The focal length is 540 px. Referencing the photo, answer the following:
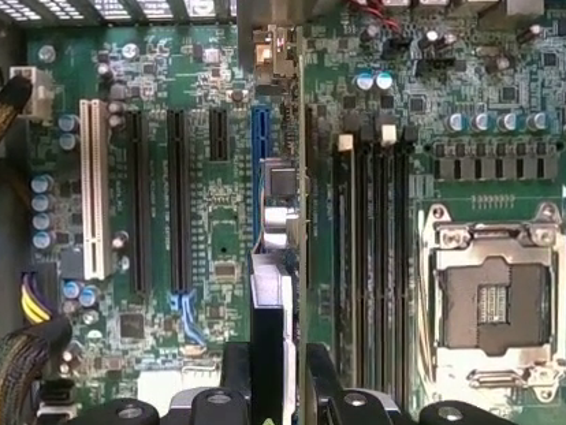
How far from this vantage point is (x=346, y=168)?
255mm

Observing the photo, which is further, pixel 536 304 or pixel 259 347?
pixel 536 304

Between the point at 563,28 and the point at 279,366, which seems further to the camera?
the point at 563,28

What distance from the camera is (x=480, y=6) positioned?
24.7 cm

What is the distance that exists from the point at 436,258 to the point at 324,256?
5.5 centimetres

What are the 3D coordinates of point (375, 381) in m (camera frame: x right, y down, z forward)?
(0.046, 0.085, 0.279)

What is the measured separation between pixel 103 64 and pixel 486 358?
0.238m

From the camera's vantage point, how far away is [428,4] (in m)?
0.252

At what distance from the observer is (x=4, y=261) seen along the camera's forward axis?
0.241 m

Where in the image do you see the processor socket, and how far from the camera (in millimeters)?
(490,304), 281 millimeters

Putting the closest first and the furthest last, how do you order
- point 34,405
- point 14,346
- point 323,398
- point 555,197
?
point 323,398, point 14,346, point 34,405, point 555,197

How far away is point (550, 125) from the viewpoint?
0.275 meters

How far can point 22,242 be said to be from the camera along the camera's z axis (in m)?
0.257

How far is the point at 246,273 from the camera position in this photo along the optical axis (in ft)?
0.884

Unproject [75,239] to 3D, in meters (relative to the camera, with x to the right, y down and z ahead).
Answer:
(-0.102, 0.014, 0.259)

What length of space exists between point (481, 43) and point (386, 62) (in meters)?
0.048

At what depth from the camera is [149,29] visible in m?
0.256

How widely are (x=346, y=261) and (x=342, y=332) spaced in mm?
36
